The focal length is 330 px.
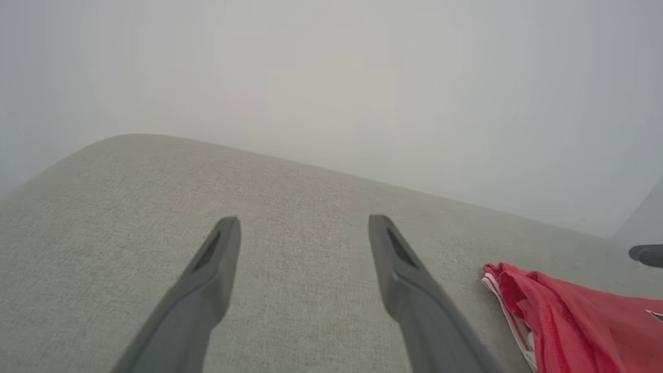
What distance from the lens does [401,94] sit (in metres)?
0.60

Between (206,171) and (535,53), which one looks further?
(535,53)

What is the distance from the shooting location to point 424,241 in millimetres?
348

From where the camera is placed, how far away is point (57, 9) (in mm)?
509

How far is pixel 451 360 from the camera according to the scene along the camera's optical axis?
6.5cm

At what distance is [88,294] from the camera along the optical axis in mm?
223

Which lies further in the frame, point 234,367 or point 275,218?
point 275,218

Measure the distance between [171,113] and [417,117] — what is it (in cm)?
48.1

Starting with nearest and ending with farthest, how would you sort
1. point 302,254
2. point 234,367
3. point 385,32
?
point 234,367 → point 302,254 → point 385,32

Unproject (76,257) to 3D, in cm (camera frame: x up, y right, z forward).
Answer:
(-5.8, -20.7, 24.7)

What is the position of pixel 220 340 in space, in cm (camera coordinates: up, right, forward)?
(-10.5, -7.5, 21.9)

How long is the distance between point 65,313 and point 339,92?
0.51 metres

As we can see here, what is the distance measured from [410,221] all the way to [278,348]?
0.21 metres

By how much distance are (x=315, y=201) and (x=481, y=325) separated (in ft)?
0.65

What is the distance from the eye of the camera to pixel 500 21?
0.53 metres

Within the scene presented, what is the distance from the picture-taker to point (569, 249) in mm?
406

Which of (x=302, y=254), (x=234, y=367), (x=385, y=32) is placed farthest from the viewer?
(x=385, y=32)

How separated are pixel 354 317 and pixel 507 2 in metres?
0.54

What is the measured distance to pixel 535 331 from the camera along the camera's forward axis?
0.24m

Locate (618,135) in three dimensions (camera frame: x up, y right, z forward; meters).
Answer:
(0.098, 0.553, 0.637)

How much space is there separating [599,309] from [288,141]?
52.1 cm

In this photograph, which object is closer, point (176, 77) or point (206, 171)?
point (206, 171)

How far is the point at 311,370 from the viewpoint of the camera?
21.8 cm
